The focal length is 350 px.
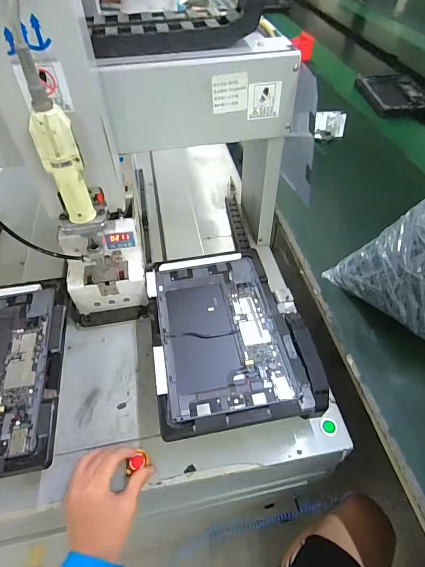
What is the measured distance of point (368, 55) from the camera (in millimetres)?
1720

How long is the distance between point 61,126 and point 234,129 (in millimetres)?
253

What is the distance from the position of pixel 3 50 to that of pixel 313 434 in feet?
1.910

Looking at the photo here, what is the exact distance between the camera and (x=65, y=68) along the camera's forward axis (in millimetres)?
371

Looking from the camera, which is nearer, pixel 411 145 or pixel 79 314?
pixel 79 314

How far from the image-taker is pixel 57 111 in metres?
0.370

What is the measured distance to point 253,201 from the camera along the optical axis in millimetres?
724

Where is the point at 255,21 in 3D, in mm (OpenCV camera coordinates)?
(58, -348, 467)

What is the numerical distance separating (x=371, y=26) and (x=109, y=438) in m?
2.155

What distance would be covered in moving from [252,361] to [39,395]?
0.280m

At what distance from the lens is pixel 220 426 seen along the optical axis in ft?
1.394

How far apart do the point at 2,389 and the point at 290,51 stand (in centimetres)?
58.5

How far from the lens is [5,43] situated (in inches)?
13.50

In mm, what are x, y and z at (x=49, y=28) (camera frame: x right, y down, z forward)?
(-159, -249, 343)

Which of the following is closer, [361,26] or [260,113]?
[260,113]

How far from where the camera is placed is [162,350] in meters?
0.488

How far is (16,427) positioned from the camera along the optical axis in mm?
426

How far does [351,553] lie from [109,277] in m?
0.557

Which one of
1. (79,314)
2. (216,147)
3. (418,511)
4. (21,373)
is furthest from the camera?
(216,147)

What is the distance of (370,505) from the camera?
0.588 metres

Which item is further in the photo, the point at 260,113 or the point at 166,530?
the point at 166,530

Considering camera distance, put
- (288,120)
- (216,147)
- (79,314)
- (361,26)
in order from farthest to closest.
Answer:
(361,26), (216,147), (79,314), (288,120)

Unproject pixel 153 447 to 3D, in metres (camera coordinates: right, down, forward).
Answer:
(-0.082, 0.230, 0.494)
